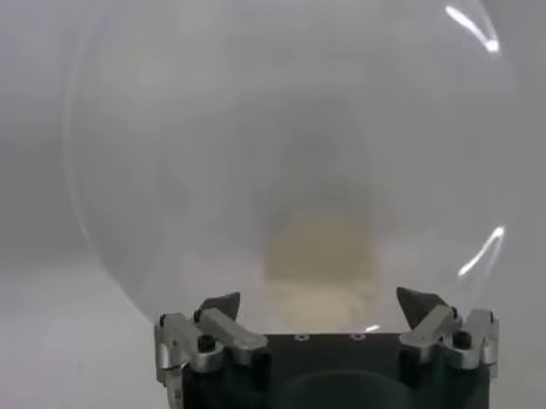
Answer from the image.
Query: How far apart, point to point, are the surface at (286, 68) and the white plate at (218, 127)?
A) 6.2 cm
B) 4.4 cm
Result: A
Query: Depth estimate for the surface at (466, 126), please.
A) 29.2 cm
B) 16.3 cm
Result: A
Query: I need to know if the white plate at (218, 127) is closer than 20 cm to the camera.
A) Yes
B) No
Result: B
